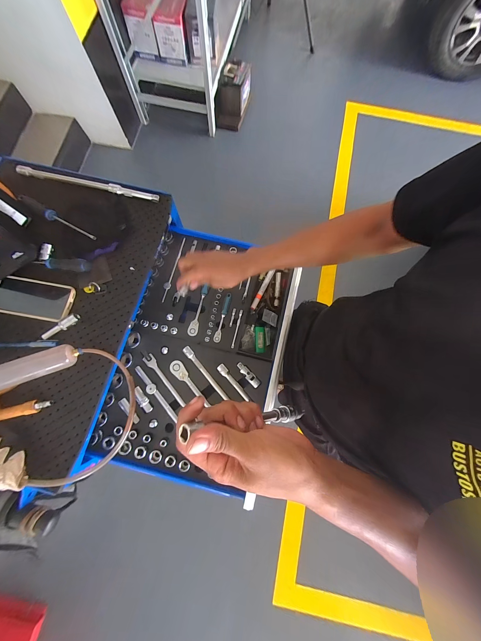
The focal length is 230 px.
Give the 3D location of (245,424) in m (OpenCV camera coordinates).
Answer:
(0.006, 0.107, 0.235)

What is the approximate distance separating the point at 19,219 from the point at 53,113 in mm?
1791

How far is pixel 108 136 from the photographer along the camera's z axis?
170.4cm

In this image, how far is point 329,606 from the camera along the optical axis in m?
1.116

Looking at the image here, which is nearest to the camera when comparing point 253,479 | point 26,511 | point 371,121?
point 253,479

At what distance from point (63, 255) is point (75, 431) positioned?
393mm

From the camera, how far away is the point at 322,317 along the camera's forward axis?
49.2cm

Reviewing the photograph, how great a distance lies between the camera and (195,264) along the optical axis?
45.8 cm

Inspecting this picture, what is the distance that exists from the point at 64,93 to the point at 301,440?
2320 millimetres

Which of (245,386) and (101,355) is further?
(245,386)

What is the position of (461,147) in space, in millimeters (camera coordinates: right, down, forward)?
(1813, -1419, 1873)

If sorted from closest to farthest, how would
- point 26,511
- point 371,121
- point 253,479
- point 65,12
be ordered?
point 253,479
point 26,511
point 65,12
point 371,121

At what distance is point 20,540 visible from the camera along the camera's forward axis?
1.688ft

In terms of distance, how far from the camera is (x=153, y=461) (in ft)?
1.648

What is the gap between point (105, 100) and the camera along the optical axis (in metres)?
1.481

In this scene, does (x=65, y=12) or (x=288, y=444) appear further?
(x=65, y=12)

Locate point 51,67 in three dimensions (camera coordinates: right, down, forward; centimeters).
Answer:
(-110.3, -147.6, 133.2)

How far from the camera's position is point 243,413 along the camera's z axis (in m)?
0.242

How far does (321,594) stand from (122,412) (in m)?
1.468

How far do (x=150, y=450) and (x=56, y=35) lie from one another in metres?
2.062

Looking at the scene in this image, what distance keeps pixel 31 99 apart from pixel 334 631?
3.605m

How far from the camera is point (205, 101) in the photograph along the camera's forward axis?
1.584m

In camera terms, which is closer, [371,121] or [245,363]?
[245,363]
